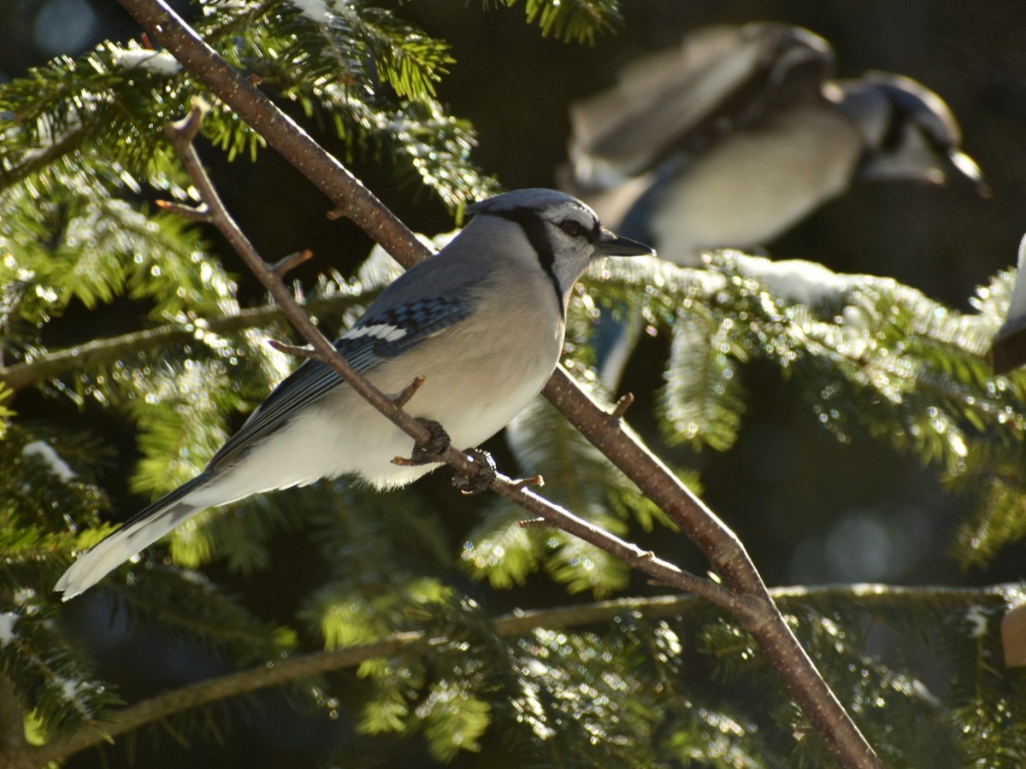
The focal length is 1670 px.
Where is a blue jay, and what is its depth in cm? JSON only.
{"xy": [391, 345], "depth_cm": 63.7}
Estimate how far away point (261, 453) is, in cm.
63.3
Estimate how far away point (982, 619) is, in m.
0.655
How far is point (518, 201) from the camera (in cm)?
66.8
